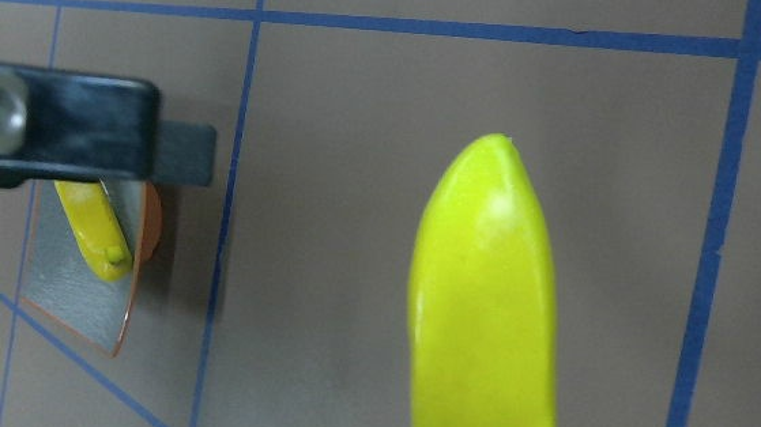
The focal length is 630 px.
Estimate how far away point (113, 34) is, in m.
0.705
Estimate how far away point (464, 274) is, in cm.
13.9
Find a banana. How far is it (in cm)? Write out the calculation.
Location: (89, 212)
Edge pixels: (75, 234), (115, 218)
Size in the image = √((115 - 75)² + (234 - 218)²) = 43 px
Physical size ≈ 4.1 cm
Distance from the camera = focal length × physical size / size in the image = 630 × 4.1 / 43 = 60.1 cm
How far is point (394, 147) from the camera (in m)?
0.455
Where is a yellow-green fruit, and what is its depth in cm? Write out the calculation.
Location: (482, 305)
Edge pixels: (408, 309), (554, 305)
Size in the image = √((554 - 408)² + (309 - 305)²) = 146 px
Physical size ≈ 3.3 cm
Distance from the camera = focal length × physical size / size in the image = 630 × 3.3 / 146 = 14.2 cm
